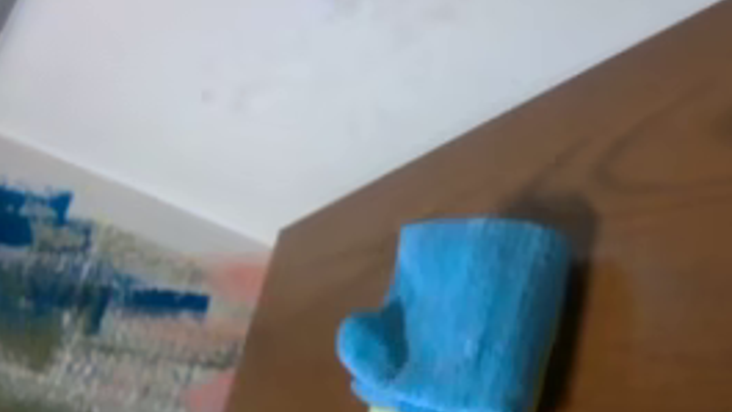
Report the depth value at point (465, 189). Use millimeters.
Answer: ~783 mm
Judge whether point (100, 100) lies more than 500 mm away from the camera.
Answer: Yes
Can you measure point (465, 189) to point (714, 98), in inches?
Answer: ~11.2 in
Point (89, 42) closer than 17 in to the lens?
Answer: No
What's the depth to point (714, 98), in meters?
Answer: ~0.536 m
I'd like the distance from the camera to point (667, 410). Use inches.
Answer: ~18.2 in
